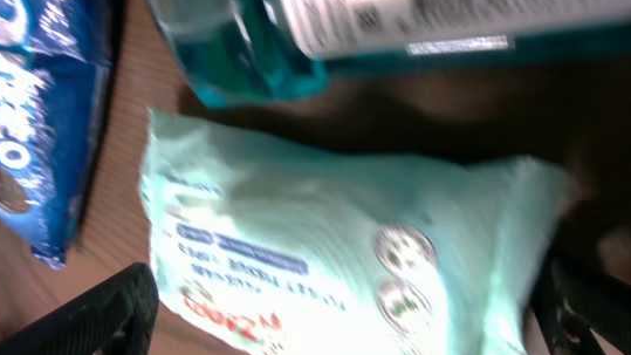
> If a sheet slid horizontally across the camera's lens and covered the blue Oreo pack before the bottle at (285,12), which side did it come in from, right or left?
left
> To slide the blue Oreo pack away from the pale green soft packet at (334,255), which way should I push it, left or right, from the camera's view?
left
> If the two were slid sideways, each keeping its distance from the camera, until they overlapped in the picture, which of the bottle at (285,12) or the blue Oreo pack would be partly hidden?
the blue Oreo pack
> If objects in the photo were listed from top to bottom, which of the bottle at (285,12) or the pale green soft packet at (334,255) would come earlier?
the bottle
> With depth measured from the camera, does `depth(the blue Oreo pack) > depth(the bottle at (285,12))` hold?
yes
